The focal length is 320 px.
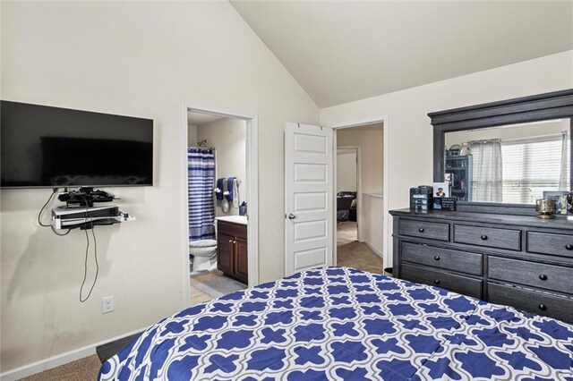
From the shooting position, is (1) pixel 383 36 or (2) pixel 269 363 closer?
(2) pixel 269 363

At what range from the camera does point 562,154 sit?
246cm

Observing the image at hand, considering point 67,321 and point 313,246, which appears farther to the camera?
point 313,246

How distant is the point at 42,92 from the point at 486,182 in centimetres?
358

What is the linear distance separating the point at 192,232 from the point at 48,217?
3052 millimetres

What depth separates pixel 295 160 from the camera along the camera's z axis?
12.3 ft

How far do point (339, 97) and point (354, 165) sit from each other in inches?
243

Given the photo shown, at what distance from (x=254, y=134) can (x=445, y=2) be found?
2063 millimetres

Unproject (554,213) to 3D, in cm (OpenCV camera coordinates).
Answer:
(199, 17, 237)

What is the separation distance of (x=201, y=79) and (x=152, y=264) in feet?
5.81

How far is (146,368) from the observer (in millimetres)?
1255

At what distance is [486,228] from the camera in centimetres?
235

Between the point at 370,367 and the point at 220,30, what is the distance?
321cm

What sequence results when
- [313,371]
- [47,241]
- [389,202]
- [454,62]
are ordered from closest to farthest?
1. [313,371]
2. [47,241]
3. [454,62]
4. [389,202]

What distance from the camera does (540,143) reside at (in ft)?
8.42

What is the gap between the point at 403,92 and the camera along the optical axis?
11.2 feet

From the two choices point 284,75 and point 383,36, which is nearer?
point 383,36

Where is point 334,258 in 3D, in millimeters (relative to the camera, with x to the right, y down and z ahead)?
(635, 896, 4234)

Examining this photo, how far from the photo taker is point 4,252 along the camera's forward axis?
2.11 m

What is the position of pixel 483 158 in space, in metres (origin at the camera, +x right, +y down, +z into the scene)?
(1.77, -0.29, 2.87)

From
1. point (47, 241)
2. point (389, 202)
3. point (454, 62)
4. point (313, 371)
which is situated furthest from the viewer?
point (389, 202)

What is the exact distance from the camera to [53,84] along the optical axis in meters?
2.26

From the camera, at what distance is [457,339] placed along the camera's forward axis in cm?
125
